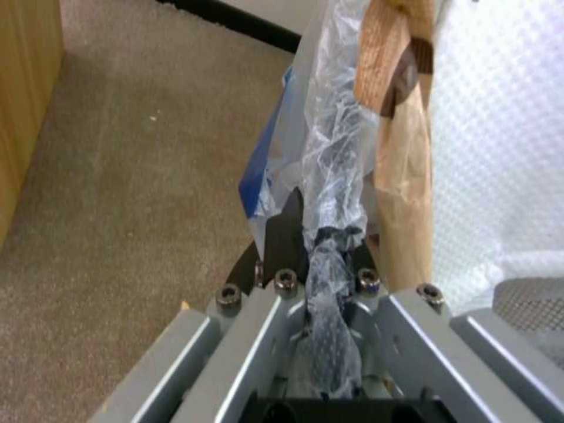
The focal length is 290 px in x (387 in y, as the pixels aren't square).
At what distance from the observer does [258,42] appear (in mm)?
907

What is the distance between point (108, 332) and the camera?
37.5cm

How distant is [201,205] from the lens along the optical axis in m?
0.530

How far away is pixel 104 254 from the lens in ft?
1.373

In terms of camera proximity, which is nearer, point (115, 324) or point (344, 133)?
point (344, 133)

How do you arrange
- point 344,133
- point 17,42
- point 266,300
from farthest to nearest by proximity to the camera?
1. point 17,42
2. point 344,133
3. point 266,300

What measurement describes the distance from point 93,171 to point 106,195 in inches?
1.66

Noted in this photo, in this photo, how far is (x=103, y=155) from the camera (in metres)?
0.492

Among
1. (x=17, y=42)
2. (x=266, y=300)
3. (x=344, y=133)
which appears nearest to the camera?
(x=266, y=300)

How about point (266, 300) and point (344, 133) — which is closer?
point (266, 300)

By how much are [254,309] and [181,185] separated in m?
0.482

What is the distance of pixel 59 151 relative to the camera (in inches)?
18.23

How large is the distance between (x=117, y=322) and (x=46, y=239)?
0.136 metres

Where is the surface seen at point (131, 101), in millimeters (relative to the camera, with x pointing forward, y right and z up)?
(576, -302, 171)

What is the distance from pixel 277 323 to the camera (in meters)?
0.088

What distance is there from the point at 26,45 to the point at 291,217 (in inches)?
18.70

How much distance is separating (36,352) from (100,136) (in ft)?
0.941

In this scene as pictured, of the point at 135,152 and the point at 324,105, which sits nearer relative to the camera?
the point at 324,105

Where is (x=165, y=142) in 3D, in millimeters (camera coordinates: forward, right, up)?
(563, -226, 105)

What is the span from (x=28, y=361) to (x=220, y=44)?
694 mm

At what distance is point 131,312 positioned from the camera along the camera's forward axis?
1.308 ft

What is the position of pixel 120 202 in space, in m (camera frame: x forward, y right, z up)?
(0.466, -0.262, 0.014)

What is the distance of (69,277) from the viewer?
386 mm
